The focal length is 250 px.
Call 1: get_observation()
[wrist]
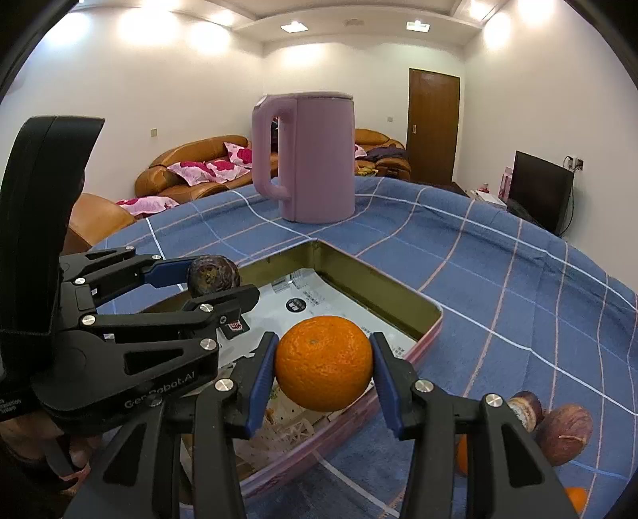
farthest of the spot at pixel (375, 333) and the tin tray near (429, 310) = the tin tray near (429, 310)
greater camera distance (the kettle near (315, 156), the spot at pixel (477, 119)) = the spot at pixel (477, 119)
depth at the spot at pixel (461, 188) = 133.0 in
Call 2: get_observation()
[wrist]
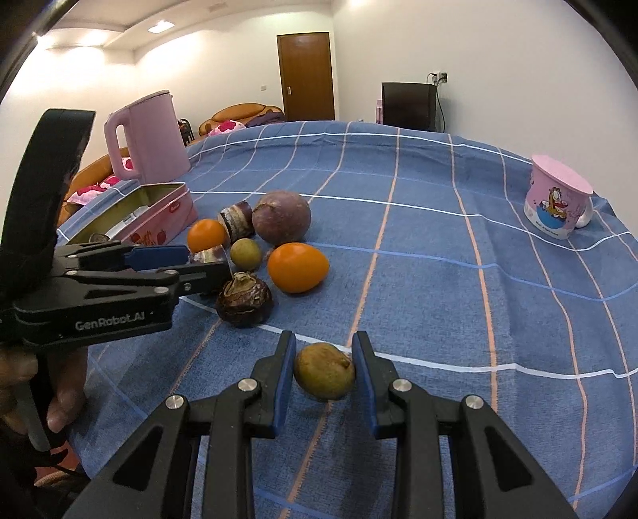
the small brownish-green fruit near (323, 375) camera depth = 3.9 in
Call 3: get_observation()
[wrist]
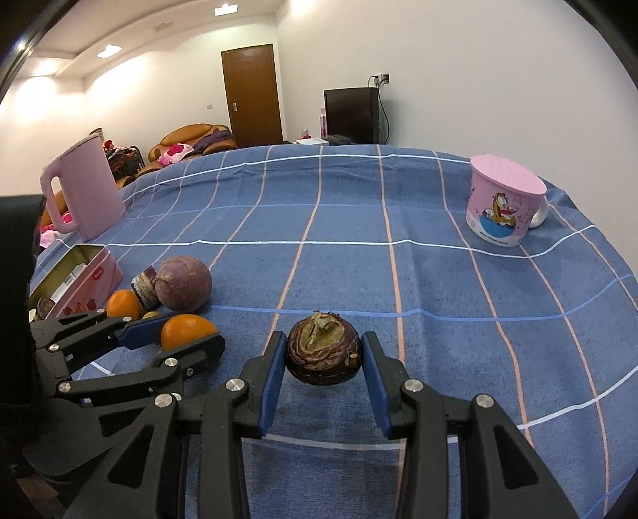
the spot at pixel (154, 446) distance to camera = 1.6 in
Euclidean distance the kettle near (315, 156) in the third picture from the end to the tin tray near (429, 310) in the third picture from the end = 11.0 in
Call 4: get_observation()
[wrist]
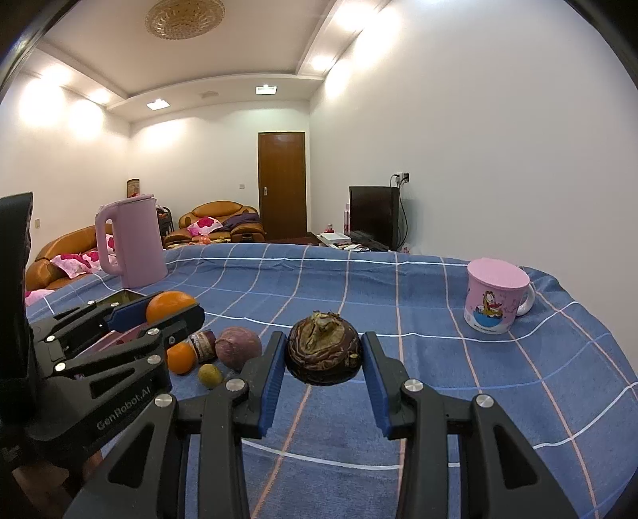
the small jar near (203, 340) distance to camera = 9.8 in
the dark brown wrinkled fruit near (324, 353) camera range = 4.1 in
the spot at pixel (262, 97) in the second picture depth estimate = 129.6 in
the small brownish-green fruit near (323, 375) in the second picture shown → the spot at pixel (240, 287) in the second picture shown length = 3.2 in
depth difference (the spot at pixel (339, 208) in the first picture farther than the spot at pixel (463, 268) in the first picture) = 4.5 in
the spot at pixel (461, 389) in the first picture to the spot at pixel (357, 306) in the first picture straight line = 4.7 in
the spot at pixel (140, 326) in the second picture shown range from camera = 3.4 in
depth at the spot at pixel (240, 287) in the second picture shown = 5.9 in
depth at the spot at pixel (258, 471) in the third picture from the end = 3.4 in
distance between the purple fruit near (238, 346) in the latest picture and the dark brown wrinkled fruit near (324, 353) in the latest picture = 6.0 in
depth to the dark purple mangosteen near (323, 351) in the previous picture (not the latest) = 4.1 in
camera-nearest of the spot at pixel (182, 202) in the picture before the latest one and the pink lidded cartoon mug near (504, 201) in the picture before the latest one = the pink lidded cartoon mug near (504, 201) in the picture before the latest one
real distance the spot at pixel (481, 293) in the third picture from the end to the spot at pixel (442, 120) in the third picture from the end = 65.6 in
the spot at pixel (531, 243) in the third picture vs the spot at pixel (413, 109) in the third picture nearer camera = the spot at pixel (531, 243) in the third picture
